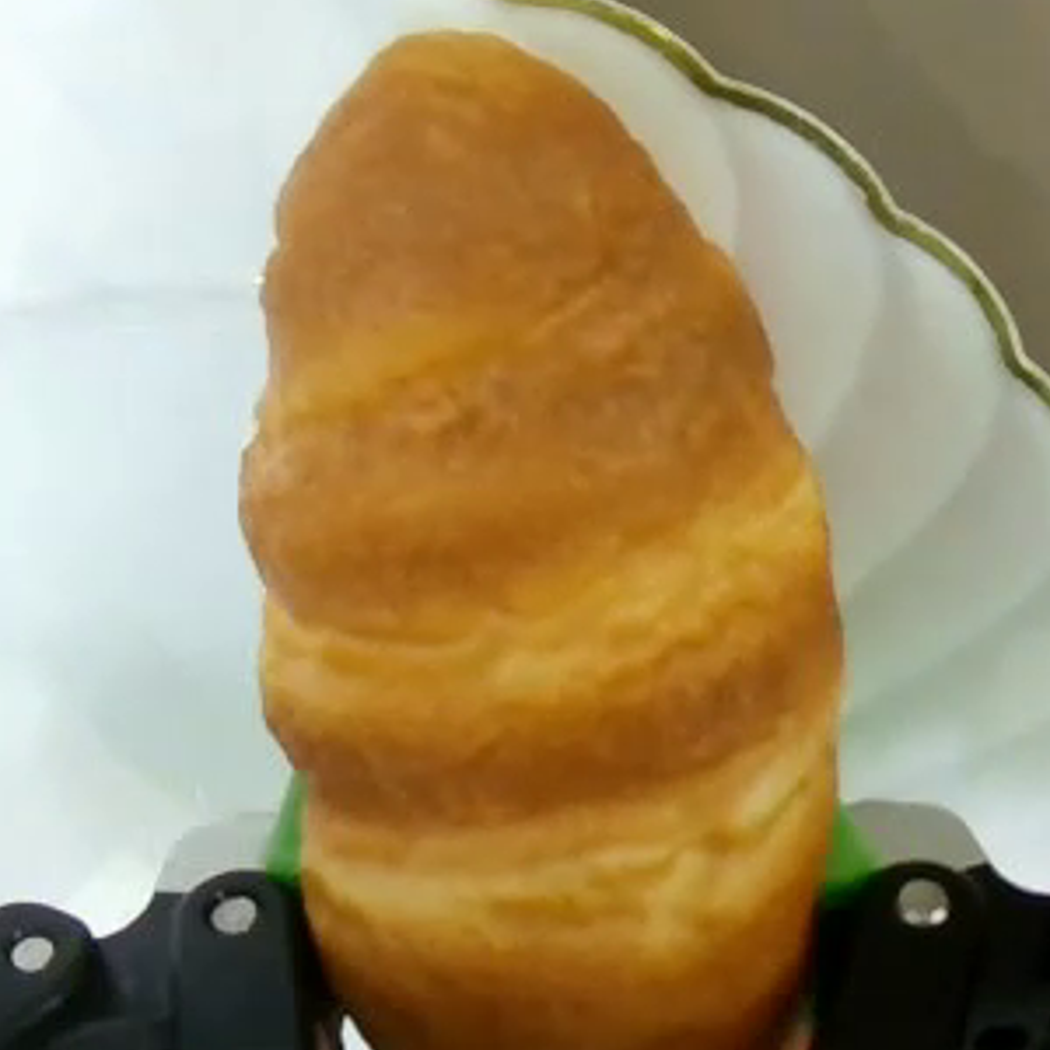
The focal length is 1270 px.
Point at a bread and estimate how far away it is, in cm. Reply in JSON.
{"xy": [537, 530], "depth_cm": 9.2}
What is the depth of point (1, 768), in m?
0.161
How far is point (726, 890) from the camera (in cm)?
9.6
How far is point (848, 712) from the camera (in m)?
0.139
